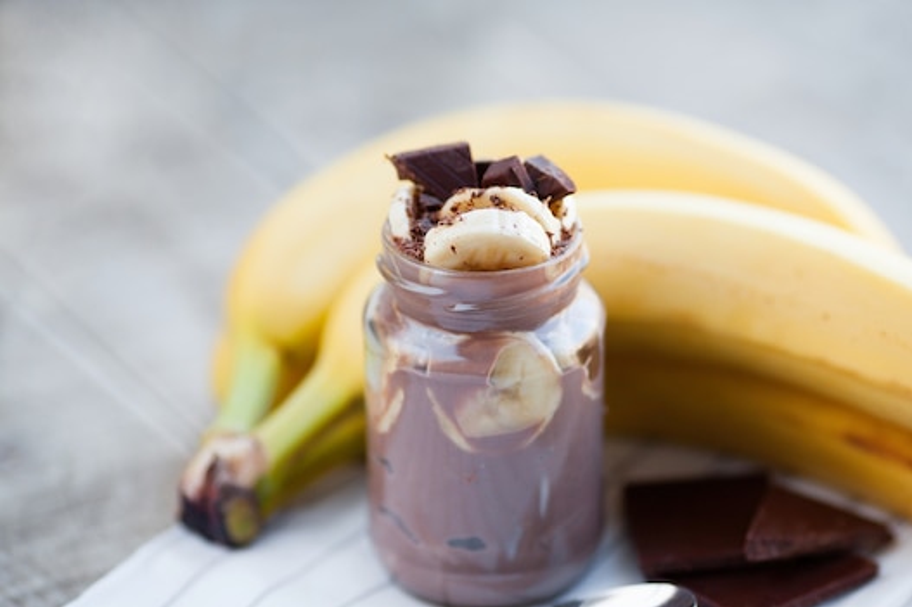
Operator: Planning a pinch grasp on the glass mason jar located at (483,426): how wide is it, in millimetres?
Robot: 53 mm
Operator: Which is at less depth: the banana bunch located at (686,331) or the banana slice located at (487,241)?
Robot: The banana slice
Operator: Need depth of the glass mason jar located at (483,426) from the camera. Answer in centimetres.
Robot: 43.8 cm
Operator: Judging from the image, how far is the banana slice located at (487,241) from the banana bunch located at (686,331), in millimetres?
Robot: 83 mm
